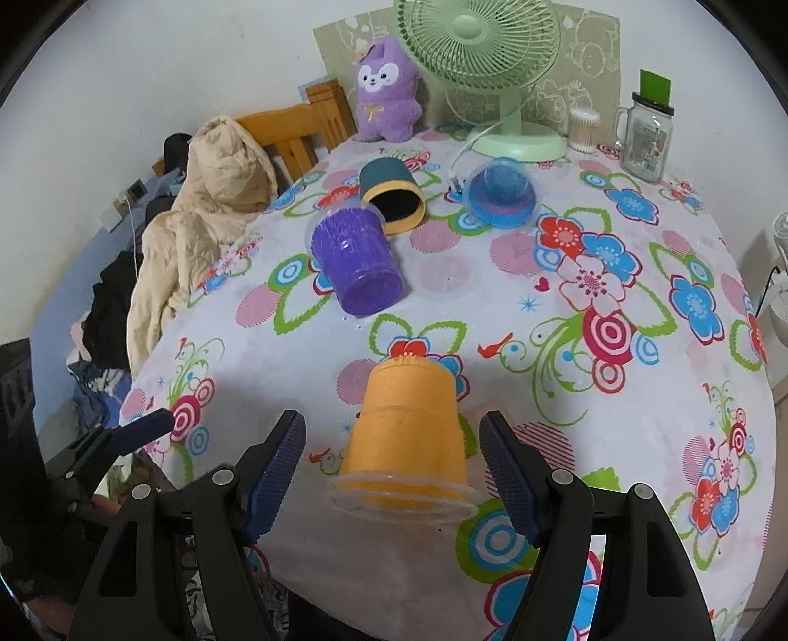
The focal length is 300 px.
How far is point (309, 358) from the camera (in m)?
0.248
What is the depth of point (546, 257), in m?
0.255
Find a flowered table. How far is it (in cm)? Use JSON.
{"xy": [640, 276], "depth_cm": 21.7}
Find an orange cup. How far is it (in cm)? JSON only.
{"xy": [407, 444], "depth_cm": 13.0}
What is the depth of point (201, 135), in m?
0.590
